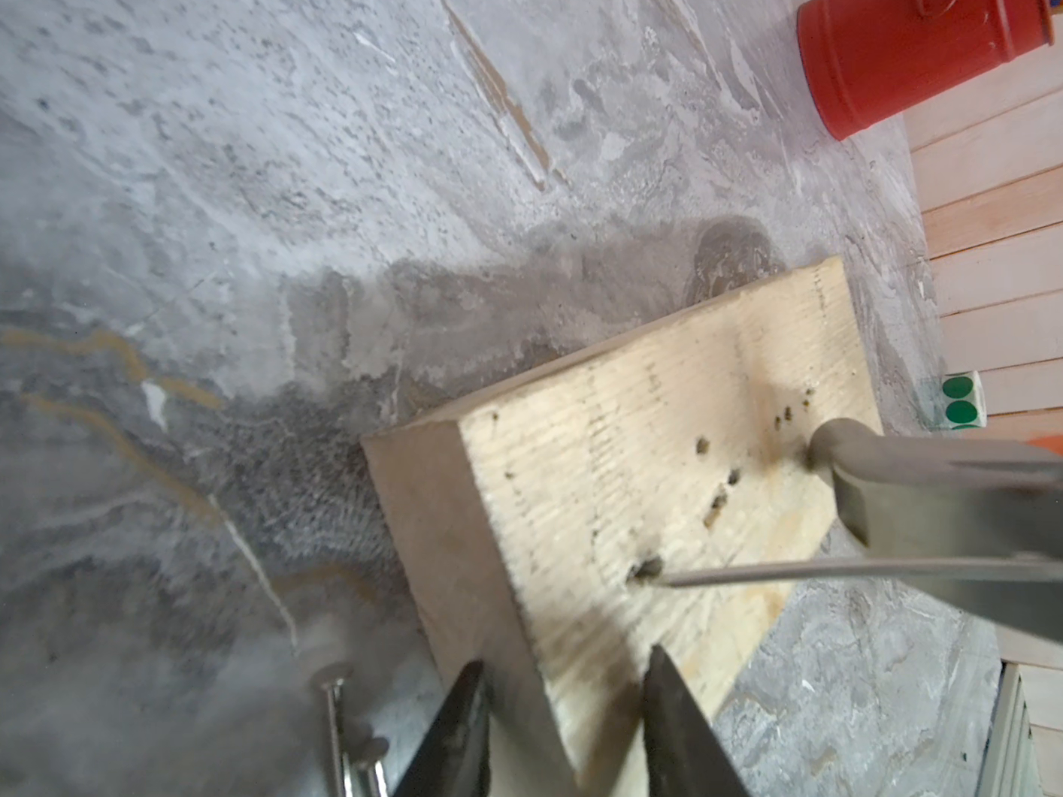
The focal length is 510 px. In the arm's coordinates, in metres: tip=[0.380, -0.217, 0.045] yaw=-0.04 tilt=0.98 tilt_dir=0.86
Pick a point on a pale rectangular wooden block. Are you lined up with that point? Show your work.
Pale rectangular wooden block: pixel (626, 456)
Going straight down, the gripper lands at: (566, 675)
Offset right in the picture ≈ 0.007 m
Offset up in the picture ≈ 0.038 m
Picture right, in the arm's axes = (cos(yaw), sin(yaw)) = (cos(-0.04), sin(-0.04)) = (0.999, -0.040)
Picture up, in the arm's axes = (-sin(yaw), cos(yaw)) = (0.040, 0.999)
Move = offset right × picture right + offset up × picture up = 0.007 × (0.999, -0.040) + 0.038 × (0.040, 0.999) = (0.009, 0.038) m
Goal = tip + move = (0.380, -0.217) + (0.009, 0.038) = (0.389, -0.179) m
Distance to move = √(0.009² + 0.038²) = 0.039 m
Lined up (within 0.02 m)? 0.039 ≥ 0.02, so no
